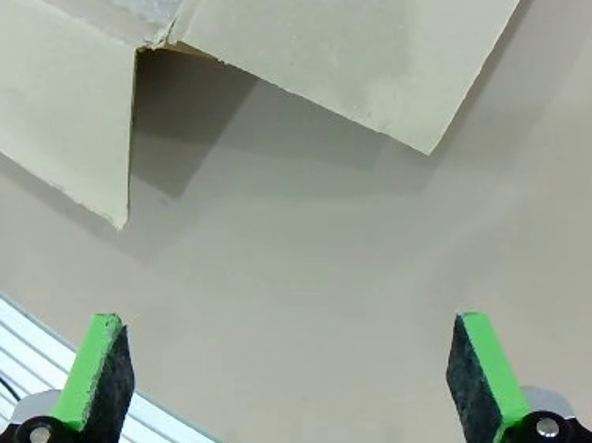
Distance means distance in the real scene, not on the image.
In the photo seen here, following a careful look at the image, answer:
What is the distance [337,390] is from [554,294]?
13.5 cm

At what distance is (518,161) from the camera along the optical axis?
0.278 meters

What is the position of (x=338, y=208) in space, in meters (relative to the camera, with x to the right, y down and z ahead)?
(0.022, -0.007, 0.301)

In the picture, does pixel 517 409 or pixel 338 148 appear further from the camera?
pixel 338 148

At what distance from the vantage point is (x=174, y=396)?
34.7 centimetres

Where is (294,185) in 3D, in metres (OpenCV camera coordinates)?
(-0.001, -0.019, 0.303)

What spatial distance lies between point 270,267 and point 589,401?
0.670 ft

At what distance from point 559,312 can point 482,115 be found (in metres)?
0.117

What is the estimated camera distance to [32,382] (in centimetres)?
54.6

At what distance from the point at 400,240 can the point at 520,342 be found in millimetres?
91

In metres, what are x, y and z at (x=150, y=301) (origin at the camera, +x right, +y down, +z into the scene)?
(-0.087, 0.049, 0.335)

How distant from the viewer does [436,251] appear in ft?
0.970

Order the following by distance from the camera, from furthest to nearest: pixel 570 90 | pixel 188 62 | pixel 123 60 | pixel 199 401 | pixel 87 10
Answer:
pixel 199 401 > pixel 188 62 > pixel 570 90 > pixel 87 10 > pixel 123 60

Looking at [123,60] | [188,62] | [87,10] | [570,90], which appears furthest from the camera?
[188,62]

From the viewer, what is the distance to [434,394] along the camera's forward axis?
0.313 m

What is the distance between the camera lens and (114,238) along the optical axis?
1.088ft

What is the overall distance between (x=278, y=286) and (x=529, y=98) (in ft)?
0.552

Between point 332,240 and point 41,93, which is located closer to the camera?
point 41,93

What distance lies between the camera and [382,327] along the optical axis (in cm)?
31.0

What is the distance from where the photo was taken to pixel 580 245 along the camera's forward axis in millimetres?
280

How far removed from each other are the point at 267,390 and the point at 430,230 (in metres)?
0.135

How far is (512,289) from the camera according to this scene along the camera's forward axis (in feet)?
0.958

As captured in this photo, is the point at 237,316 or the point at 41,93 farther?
the point at 237,316
